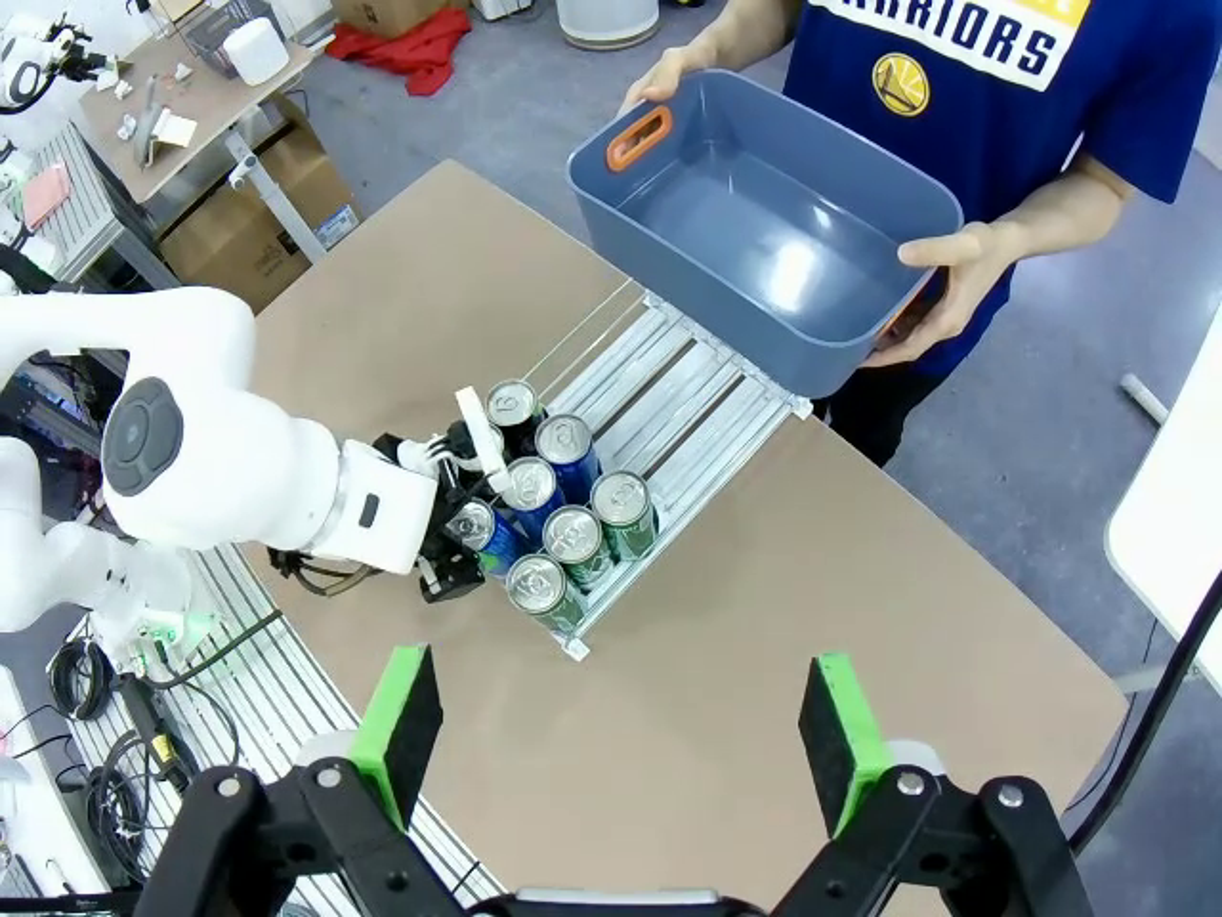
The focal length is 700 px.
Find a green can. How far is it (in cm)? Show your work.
Position in the image: (621, 501)
Edge pixels: (603, 526), (651, 502)
Span in the image = √((651 − 603)² + (526 − 502)²) = 54 px
Real span ≈ 4.6 cm
Depth = focal length × real span ÷ span in the image = 700 × 4.6 ÷ 54 = 59.6 cm
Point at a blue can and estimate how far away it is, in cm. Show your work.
Position in the image: (562, 438)
Edge pixels: (554, 469), (593, 445)
Span in the image = √((593 − 554)² + (469 − 445)²) = 46 px
Real span ≈ 4.2 cm
Depth = focal length × real span ÷ span in the image = 700 × 4.2 ÷ 46 = 63.9 cm
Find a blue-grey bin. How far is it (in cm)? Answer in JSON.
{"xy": [736, 201], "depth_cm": 60.6}
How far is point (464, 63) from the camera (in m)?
2.378
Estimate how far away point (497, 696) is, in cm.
69.1
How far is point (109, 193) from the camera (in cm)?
141.5
